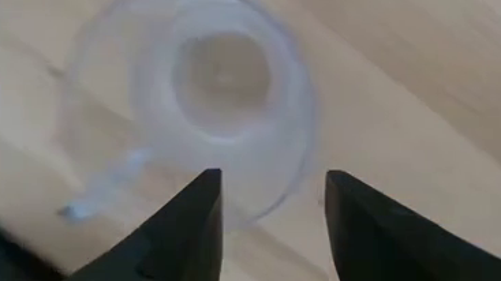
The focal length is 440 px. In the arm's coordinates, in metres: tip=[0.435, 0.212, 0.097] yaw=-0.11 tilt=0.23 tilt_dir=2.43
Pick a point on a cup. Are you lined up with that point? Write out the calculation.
Cup: at (194, 93)
Where the gripper would land: (303, 103)
Error right in the image ≈ -0.051 m
Error up in the image ≈ 0.003 m
Image right, in the arm's axes = (cos(yaw), sin(yaw)) = (cos(-0.11), sin(-0.11)) = (0.994, -0.110)
Image up, in the arm's axes = (-sin(yaw), cos(yaw)) = (0.110, 0.994)
Move = error right * image right + error up * image up = -0.051 * (0.994, -0.110) + 0.003 * (0.110, 0.994) = (-0.050, 0.009) m
New position = tip + move = (0.435, 0.212) + (-0.050, 0.009) = (0.385, 0.221) m
Length of the move = sqrt((-0.050)^2 + 0.009^2) = 0.051 m
Lined up (within 0.02 m)? 0.051 >= 0.02, so no
